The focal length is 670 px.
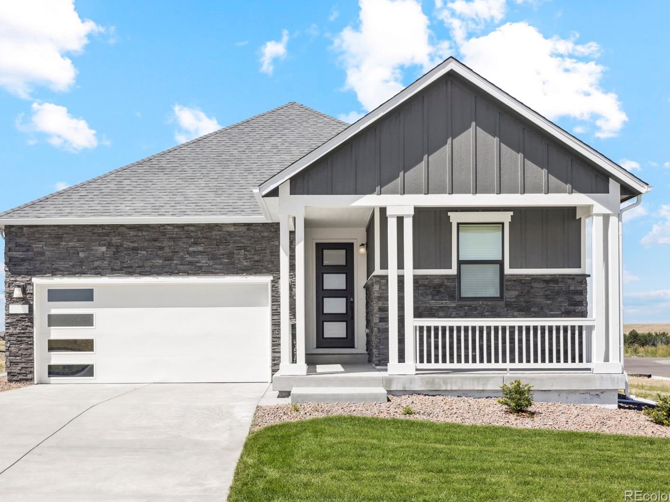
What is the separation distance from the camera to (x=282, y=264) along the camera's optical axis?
1121cm

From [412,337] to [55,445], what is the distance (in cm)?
563

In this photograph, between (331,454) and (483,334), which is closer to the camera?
(331,454)

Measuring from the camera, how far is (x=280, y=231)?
1230 centimetres

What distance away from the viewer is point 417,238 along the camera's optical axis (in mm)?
12430

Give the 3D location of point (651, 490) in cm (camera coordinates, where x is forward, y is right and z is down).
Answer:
(671, 314, 238)

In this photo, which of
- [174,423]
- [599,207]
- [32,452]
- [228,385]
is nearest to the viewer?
[32,452]

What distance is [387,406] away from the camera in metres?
10.00

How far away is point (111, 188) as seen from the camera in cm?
1488

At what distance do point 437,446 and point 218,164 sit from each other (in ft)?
32.3

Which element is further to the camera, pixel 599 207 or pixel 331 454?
pixel 599 207

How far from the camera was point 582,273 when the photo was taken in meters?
12.6

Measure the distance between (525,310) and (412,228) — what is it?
2931 millimetres

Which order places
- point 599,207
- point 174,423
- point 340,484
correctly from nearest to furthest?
point 340,484
point 174,423
point 599,207

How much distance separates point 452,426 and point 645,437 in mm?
2589

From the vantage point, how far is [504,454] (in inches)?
306

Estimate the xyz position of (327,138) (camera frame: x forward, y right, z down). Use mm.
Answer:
(16190, -174, -2734)

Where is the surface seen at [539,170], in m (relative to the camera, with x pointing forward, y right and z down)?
(11.20, 3.40, -1.34)

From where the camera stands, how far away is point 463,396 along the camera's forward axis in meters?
11.1

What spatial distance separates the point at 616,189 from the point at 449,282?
3262 mm

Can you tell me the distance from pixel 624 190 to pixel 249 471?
8.02 metres

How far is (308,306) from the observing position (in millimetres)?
14591

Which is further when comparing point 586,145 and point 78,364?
point 78,364
